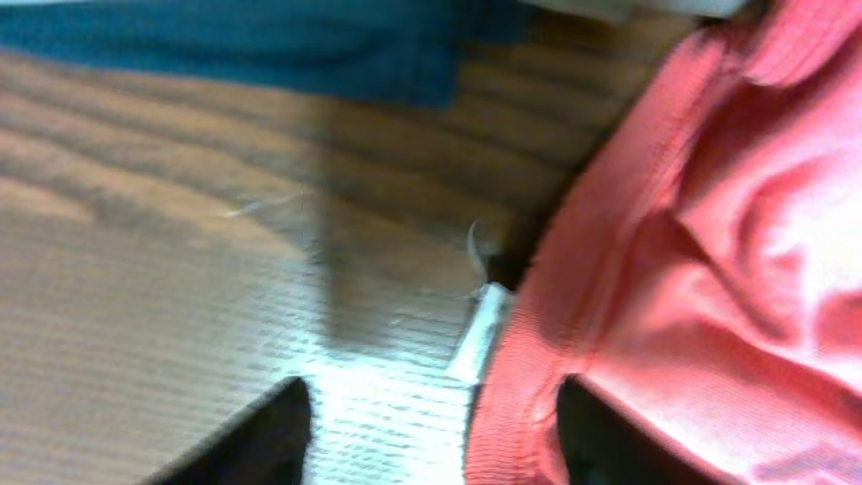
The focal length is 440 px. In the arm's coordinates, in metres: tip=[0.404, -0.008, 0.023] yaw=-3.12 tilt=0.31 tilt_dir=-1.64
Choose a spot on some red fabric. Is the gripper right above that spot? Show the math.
Red fabric: pixel (690, 303)
Spot straight below the gripper: (427, 342)
Error right in the picture ≈ 0.073 m
Error up in the picture ≈ 0.012 m
Picture right, in the arm's axes = (cos(yaw), sin(yaw)) = (cos(-3.12), sin(-3.12)) = (-1.000, -0.022)
Picture up, in the arm's axes = (-sin(yaw), cos(yaw)) = (0.022, -1.000)
Move = error right * picture right + error up * picture up = 0.073 * (-1.000, -0.022) + 0.012 * (0.022, -1.000) = (-0.073, -0.014) m
Target = tip + move = (0.404, -0.008) + (-0.073, -0.014) = (0.331, -0.022) m
Distance to move = sqrt((-0.073)^2 + (-0.014)^2) = 0.074 m
Lined up (within 0.02 m)? 0.074 >= 0.02, so no
